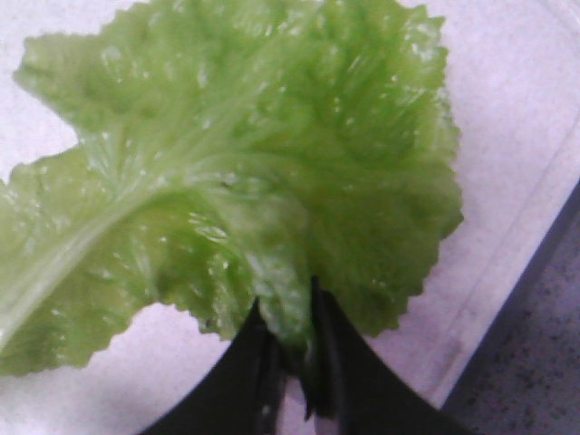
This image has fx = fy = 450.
Depth reading at the surface at (555, 333)? 143 mm
Depth reading at the surface at (557, 390)? 142 mm
Depth reading at the surface at (96, 153)? 119 mm
Depth reading at the surface at (277, 394)? 86 mm
Depth reading at the surface at (289, 362)? 99 mm
Depth reading at the surface at (137, 111)? 122 mm
